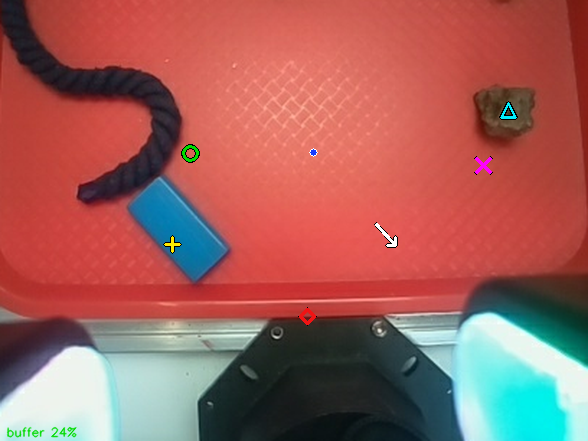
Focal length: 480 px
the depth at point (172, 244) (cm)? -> 28.9
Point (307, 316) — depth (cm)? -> 28.7
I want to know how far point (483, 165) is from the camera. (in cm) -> 30.3
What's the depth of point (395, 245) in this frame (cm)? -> 30.1
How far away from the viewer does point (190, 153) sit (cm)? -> 29.7
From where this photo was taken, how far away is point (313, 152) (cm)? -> 29.9
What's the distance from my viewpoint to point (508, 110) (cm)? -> 28.0
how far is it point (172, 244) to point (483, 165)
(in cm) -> 20.2
